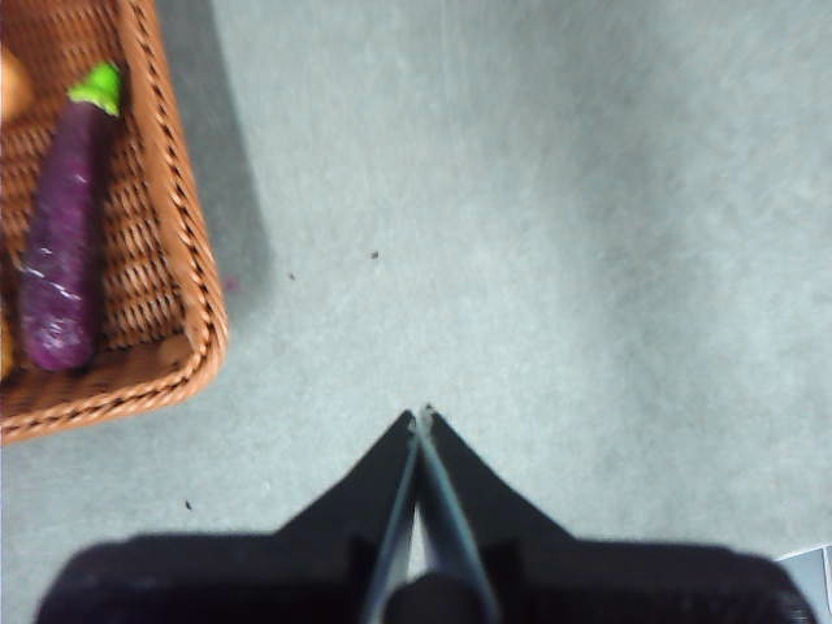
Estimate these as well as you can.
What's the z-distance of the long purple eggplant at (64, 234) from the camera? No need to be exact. Maybe 29cm.
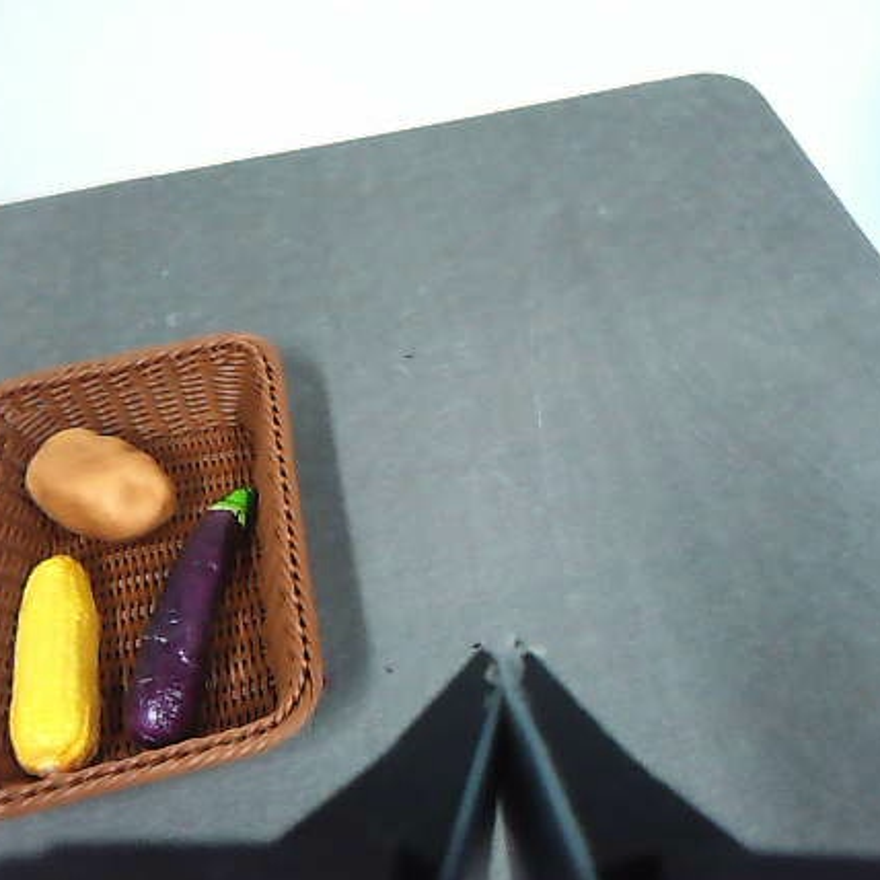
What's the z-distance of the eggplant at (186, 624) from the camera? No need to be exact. Maybe 49cm.
